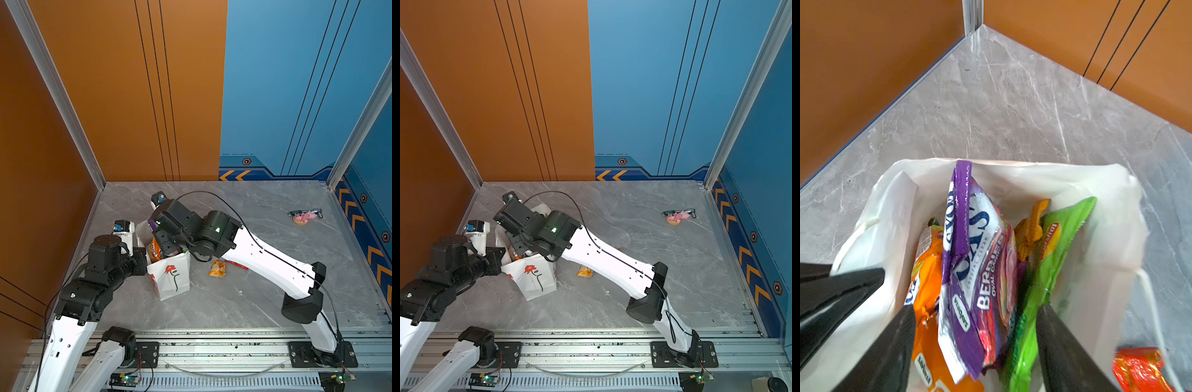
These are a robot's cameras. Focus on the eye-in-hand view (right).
The lateral move that lines the hand up with the green packet near (1058, 245) is 7.3 centimetres right.
The lateral move that lines the hand up with the small red packet near (1139, 368) is 22.7 centimetres right.
The lateral move that lines the hand up with the orange packet near (930, 268) is 3.1 centimetres left.
